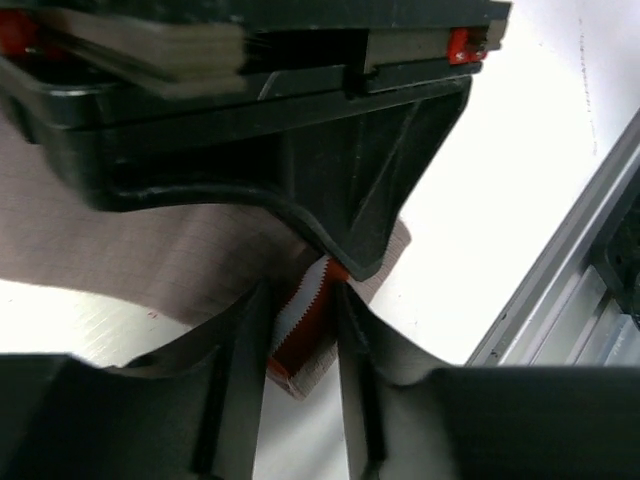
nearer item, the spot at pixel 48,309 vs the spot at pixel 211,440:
spot at pixel 211,440
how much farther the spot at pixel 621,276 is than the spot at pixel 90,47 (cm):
19.8
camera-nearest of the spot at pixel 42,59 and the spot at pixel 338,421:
spot at pixel 42,59
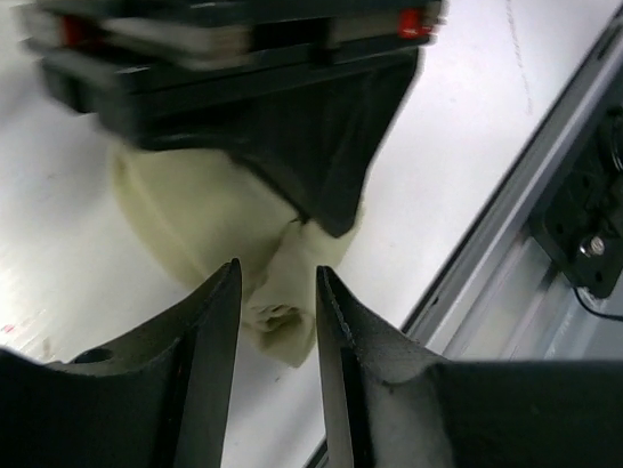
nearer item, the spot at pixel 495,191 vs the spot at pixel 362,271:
spot at pixel 362,271
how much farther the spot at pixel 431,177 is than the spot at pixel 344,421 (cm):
16.1
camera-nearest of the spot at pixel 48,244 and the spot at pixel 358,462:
spot at pixel 358,462
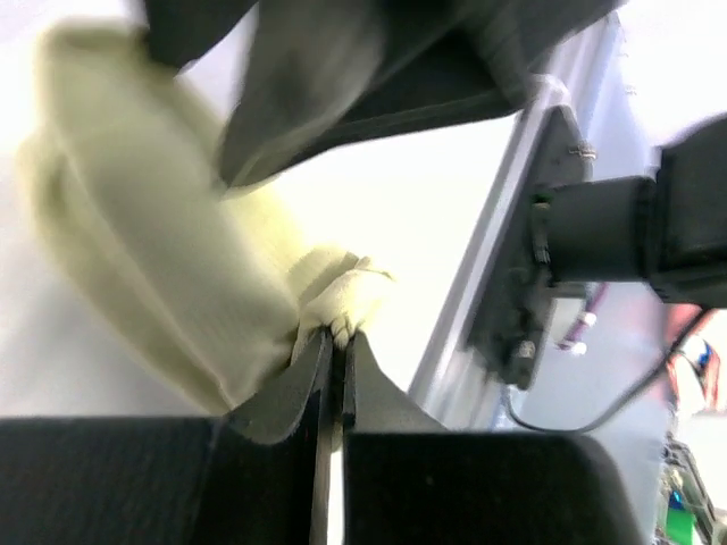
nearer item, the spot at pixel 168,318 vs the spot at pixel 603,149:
spot at pixel 168,318
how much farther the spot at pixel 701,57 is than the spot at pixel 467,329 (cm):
19.3
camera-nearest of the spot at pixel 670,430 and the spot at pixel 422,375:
spot at pixel 422,375
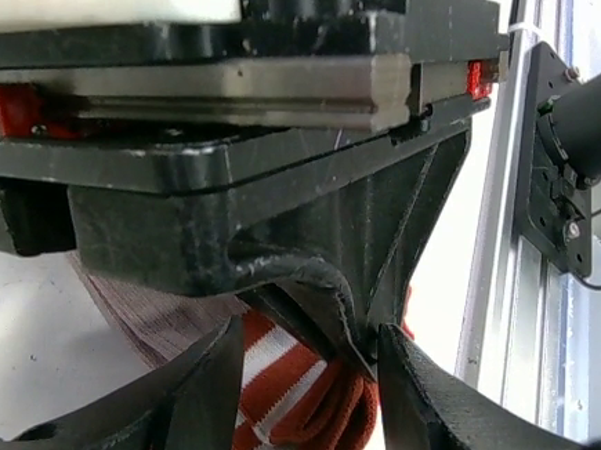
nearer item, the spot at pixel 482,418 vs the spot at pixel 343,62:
spot at pixel 343,62
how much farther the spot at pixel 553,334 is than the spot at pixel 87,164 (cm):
23.4
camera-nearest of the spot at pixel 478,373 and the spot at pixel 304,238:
spot at pixel 304,238
